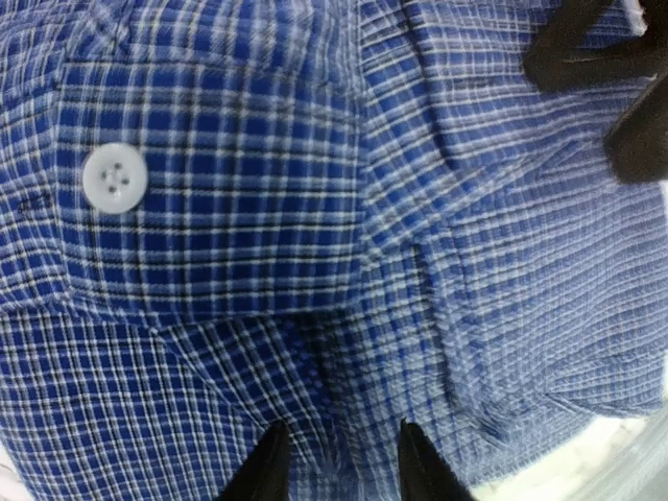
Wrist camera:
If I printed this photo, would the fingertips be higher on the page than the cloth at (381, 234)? no
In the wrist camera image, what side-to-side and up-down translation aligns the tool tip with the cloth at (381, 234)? 1.0 cm to the right; 5.3 cm up
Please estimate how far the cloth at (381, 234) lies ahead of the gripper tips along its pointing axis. 2.6 cm
